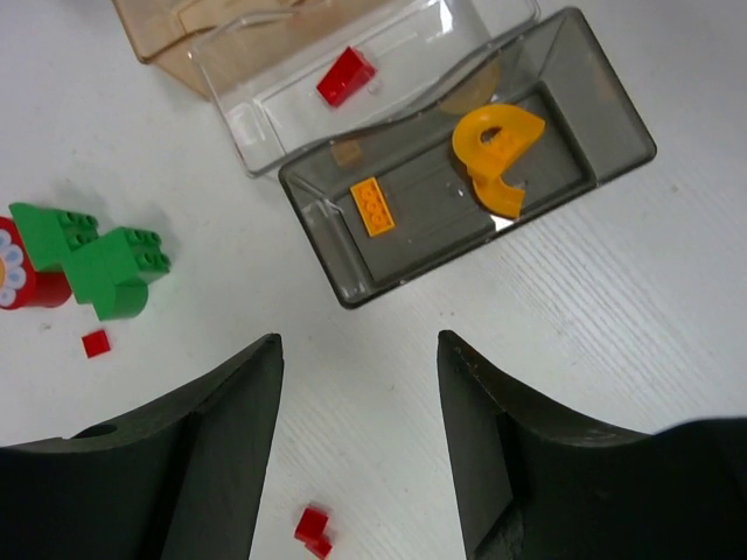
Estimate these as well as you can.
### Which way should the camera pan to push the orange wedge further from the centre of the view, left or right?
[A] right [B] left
[B]

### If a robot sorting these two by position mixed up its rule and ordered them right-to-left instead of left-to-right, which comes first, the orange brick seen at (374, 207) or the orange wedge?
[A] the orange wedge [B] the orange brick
[A]

